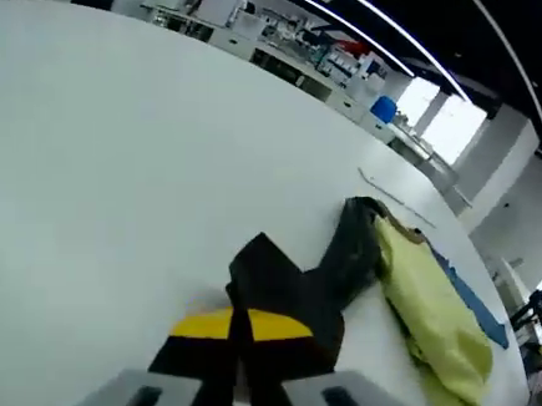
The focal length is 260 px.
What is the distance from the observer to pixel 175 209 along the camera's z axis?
19.3 centimetres

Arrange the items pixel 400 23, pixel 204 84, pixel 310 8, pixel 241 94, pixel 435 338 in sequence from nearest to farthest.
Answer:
pixel 435 338, pixel 204 84, pixel 241 94, pixel 400 23, pixel 310 8

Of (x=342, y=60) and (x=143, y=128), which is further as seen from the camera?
(x=342, y=60)

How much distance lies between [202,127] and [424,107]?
709.2 centimetres

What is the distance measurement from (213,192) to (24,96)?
0.248 m

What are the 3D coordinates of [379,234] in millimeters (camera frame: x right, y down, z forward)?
(141, 40, 321)

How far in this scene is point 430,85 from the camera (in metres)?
5.471

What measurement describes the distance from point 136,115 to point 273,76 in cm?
73.8

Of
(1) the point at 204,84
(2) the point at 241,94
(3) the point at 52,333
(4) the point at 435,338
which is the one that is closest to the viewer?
(3) the point at 52,333

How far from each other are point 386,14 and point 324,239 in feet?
17.460

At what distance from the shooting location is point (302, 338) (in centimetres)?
9.0

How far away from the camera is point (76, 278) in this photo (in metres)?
0.113

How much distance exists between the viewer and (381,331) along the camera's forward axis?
21.5cm

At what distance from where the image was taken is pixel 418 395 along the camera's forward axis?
17.5 centimetres

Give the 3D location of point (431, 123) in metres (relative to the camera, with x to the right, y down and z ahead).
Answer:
(3.985, -1.884, 5.386)

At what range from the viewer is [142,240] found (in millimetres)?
157

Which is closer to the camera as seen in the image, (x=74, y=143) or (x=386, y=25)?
(x=74, y=143)

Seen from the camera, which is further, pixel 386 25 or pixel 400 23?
pixel 386 25

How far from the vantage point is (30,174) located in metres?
0.132

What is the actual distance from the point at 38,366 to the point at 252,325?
0.107 meters

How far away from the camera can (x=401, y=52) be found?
5.278 meters

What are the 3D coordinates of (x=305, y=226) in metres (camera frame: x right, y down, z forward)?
(0.037, 0.024, 0.273)

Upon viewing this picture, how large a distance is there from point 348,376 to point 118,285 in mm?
126
